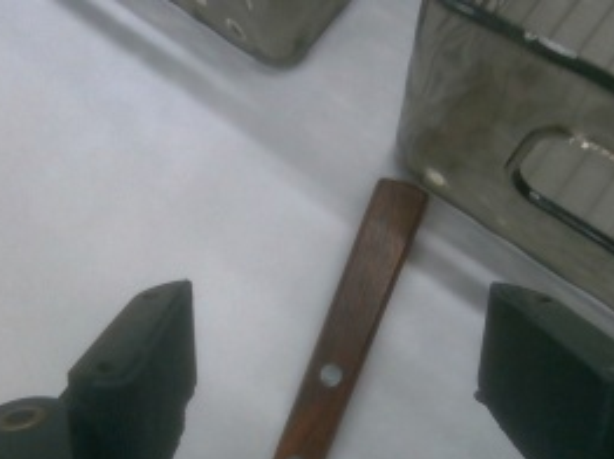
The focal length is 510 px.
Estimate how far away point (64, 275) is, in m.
0.17
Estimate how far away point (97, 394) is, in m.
0.07
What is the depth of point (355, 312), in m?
0.15
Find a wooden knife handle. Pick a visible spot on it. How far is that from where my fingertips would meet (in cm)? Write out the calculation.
Where the fingertips would meet: pixel (333, 311), depth ≈ 11.2 cm
Wooden knife handle: pixel (397, 202), depth ≈ 15.1 cm
Forward = object depth − fingertip depth = 15.1 − 11.2 = 3.9 cm
Right of the fingertips ≈ 2.2 cm
Down from the fingertips ≈ -3.0 cm
Straight-line distance = √(forward² + right² + down²) = √(3.9² + 2.2² + (-3.0)²) = 5.4 cm
